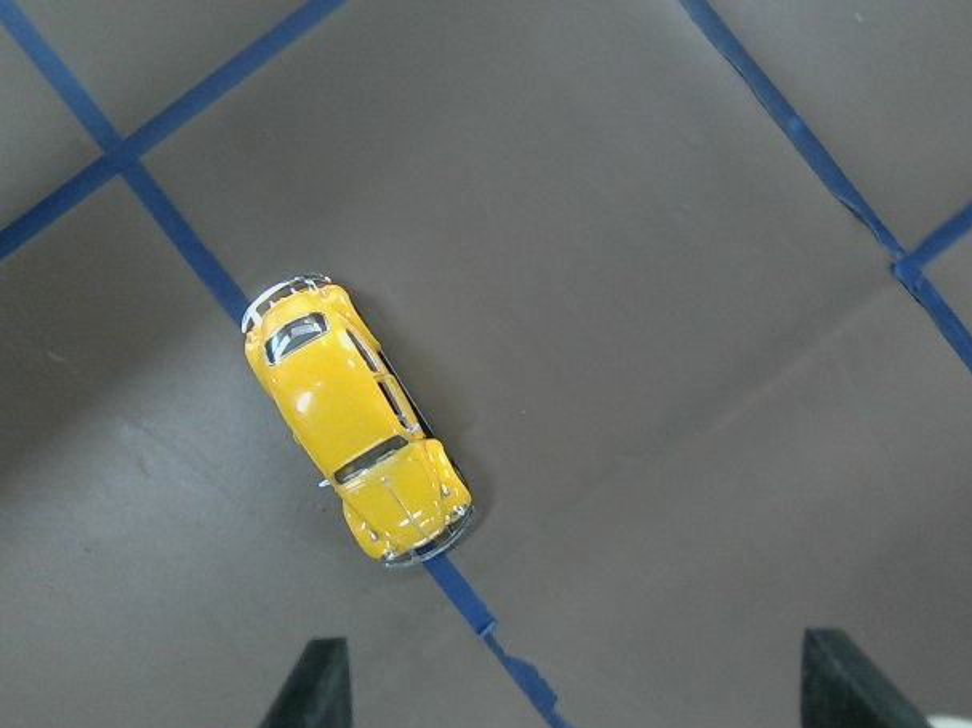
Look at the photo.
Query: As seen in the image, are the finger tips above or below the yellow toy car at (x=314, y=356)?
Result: Below.
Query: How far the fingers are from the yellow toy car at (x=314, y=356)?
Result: 16.1 cm.
